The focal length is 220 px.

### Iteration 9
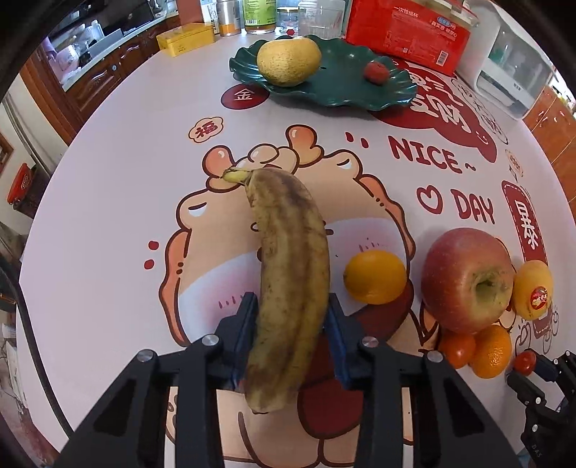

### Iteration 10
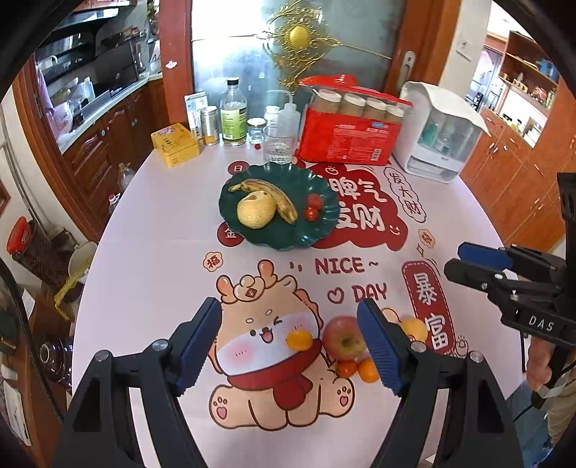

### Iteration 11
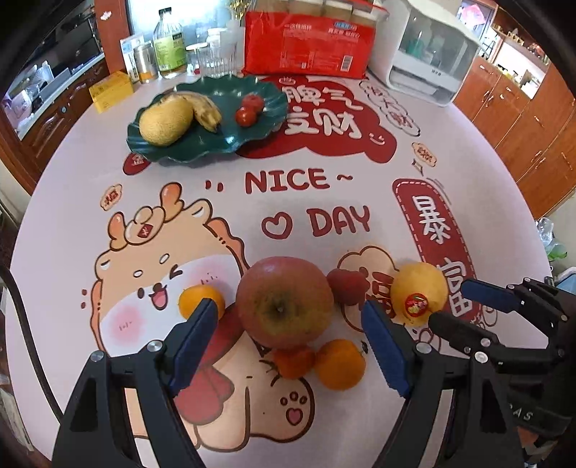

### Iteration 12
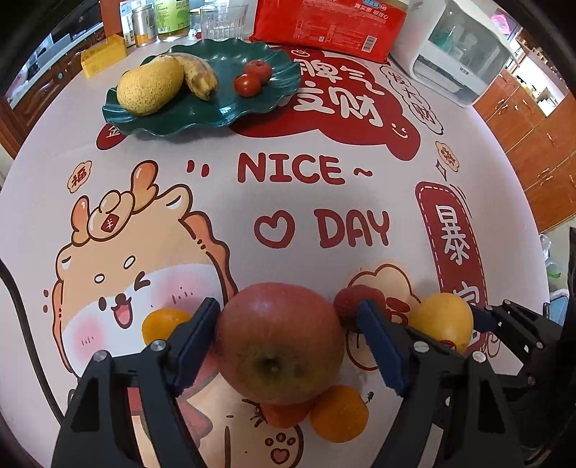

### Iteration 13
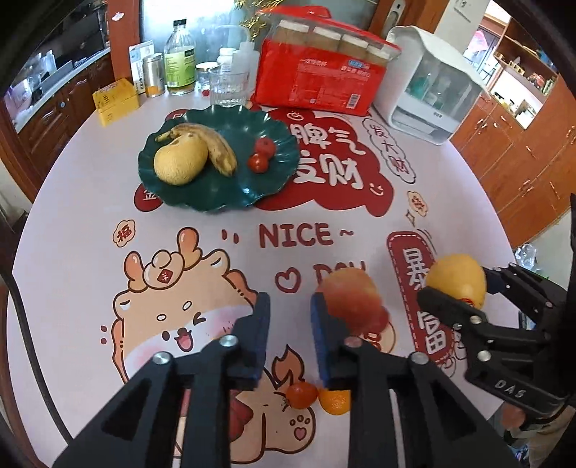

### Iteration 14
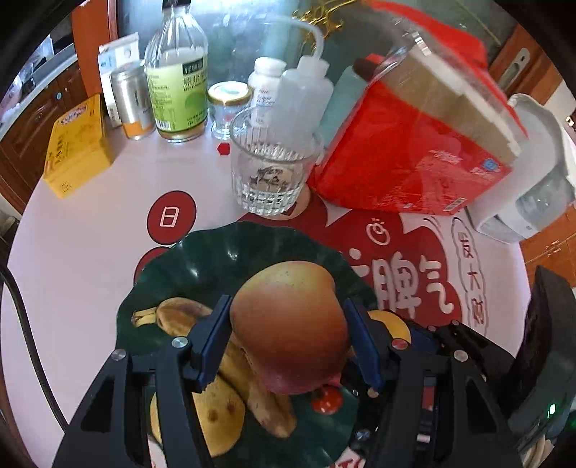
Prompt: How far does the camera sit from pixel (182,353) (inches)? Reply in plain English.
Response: Along the camera's viewing axis, pixel (182,353) is 2.8 inches out.

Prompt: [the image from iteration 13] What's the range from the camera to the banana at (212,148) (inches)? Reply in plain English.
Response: The photo places the banana at (212,148) at a depth of 10.5 inches.

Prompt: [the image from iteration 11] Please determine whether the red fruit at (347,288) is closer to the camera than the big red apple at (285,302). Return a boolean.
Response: false

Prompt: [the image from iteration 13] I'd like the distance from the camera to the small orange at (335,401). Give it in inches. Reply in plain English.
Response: The depth of the small orange at (335,401) is 6.3 inches.

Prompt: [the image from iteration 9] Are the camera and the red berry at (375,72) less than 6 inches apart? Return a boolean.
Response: false

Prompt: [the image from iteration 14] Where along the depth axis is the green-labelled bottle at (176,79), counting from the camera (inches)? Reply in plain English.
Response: The distance from the camera to the green-labelled bottle at (176,79) is 6.4 inches.

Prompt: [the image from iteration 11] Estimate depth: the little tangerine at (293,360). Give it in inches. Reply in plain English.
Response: The distance between the lens and the little tangerine at (293,360) is 5.5 inches.

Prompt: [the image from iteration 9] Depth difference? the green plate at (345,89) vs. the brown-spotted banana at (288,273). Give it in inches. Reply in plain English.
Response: From the camera, the green plate at (345,89) is more distant than the brown-spotted banana at (288,273) by 4.1 inches.

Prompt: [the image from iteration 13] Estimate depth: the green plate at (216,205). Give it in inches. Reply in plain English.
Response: The camera sees the green plate at (216,205) at a depth of 9.6 inches.

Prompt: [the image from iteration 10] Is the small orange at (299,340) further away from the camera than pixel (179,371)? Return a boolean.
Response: true

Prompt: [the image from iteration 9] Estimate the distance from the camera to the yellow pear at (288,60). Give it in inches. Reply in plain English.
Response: The distance between the camera and the yellow pear at (288,60) comes out to 6.4 inches.

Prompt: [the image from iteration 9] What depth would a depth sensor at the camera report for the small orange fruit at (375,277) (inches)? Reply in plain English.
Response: From the lens, the small orange fruit at (375,277) is about 4.3 inches away.

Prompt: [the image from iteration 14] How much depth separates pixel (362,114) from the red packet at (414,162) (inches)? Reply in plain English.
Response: Relative to the camera, the red packet at (414,162) is deeper than pixel (362,114) by 1.0 inches.

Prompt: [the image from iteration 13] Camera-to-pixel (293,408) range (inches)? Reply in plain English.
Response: The camera is separated from pixel (293,408) by 7.1 inches.

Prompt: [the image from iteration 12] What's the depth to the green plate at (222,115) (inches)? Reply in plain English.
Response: The green plate at (222,115) has a depth from the camera of 7.3 inches.

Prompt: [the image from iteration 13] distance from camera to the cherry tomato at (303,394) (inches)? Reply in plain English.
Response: The cherry tomato at (303,394) appears at a camera distance of 6.7 inches.

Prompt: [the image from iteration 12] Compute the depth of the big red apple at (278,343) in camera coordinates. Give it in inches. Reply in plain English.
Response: The distance from the camera to the big red apple at (278,343) is 3.3 inches.

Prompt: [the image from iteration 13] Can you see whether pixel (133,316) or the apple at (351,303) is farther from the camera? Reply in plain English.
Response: Of the two, pixel (133,316) and the apple at (351,303), the farther is pixel (133,316).

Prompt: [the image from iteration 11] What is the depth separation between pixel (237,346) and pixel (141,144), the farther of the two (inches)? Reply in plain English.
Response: Depth-wise, pixel (141,144) exceeds pixel (237,346) by 2.3 inches.

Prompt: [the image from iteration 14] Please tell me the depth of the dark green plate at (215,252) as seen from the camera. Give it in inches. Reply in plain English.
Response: The camera is separated from the dark green plate at (215,252) by 7.2 inches.

